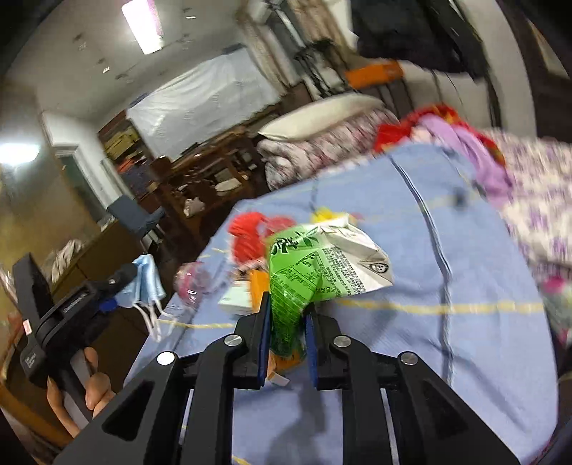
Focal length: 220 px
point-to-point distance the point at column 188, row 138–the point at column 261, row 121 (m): 1.06
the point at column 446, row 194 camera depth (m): 0.23
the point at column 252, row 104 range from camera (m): 2.68
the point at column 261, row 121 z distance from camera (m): 2.83
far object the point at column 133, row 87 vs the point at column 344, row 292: point at column 133, row 87
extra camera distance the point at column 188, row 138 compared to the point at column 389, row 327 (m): 2.40
